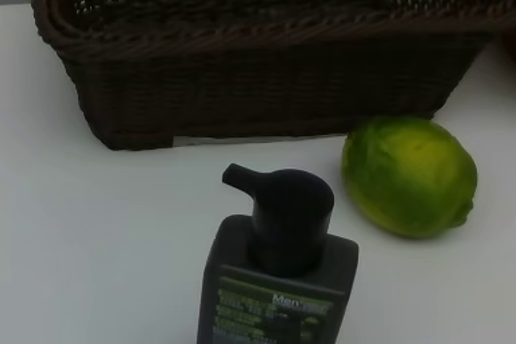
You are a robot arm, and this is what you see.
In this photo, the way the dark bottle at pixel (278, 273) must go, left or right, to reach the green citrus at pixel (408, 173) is right.
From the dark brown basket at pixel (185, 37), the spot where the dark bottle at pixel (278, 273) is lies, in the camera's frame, 33 mm right, 130 mm down and 111 mm back.
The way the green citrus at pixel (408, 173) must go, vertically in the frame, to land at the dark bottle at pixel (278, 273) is down.
